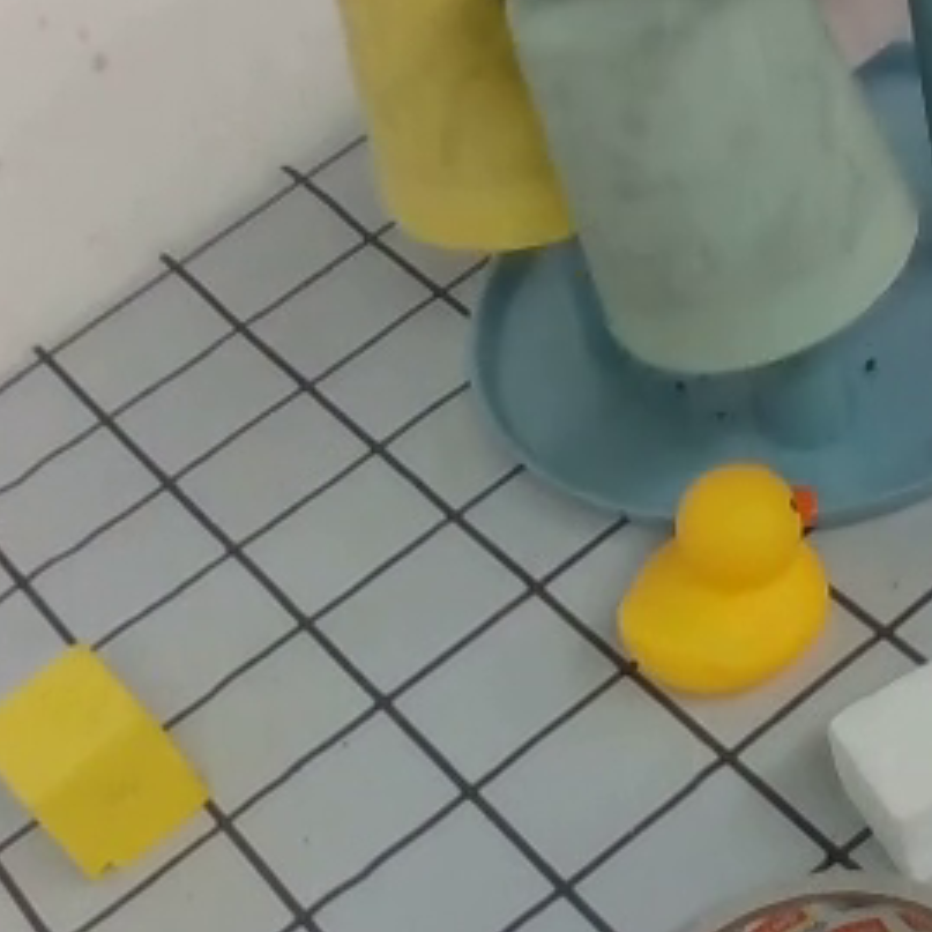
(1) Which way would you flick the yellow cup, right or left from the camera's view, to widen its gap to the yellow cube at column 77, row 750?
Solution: right
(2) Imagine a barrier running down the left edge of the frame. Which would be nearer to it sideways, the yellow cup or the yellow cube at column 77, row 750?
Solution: the yellow cube
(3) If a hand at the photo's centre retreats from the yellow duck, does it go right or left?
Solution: left
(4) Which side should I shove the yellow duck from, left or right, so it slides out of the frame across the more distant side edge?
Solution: right
